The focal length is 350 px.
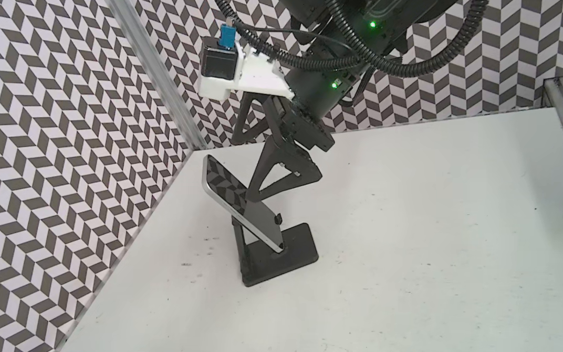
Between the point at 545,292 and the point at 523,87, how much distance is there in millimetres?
394

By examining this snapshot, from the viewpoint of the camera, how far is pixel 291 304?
1.520ft

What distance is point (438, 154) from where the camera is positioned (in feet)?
1.876

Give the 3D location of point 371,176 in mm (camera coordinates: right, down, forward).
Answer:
(142, 0, 586)

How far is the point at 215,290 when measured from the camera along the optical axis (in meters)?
0.519

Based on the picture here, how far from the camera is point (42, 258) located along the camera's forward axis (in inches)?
21.93

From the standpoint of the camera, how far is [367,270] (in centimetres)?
46.6

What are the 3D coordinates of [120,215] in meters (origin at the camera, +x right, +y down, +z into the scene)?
(-0.329, 0.078, 0.697)

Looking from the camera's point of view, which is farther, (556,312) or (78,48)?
(78,48)

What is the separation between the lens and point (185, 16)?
0.708 meters

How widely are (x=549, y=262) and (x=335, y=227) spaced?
24.3 cm

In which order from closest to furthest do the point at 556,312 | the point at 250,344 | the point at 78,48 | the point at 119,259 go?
1. the point at 556,312
2. the point at 250,344
3. the point at 78,48
4. the point at 119,259

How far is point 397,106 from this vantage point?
2.382 feet

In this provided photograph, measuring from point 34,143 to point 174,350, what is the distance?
0.384 m

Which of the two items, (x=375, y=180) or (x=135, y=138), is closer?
(x=375, y=180)

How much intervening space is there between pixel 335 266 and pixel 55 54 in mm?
568

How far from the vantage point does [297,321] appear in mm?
445

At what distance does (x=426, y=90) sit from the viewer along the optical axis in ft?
2.274

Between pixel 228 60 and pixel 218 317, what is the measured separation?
1.072 ft

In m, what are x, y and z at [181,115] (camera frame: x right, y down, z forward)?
(-0.245, -0.136, 0.853)

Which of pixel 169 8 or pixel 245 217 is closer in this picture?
pixel 245 217

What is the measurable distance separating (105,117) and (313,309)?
521 mm

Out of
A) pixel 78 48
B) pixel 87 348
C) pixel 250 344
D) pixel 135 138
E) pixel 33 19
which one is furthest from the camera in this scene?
pixel 135 138
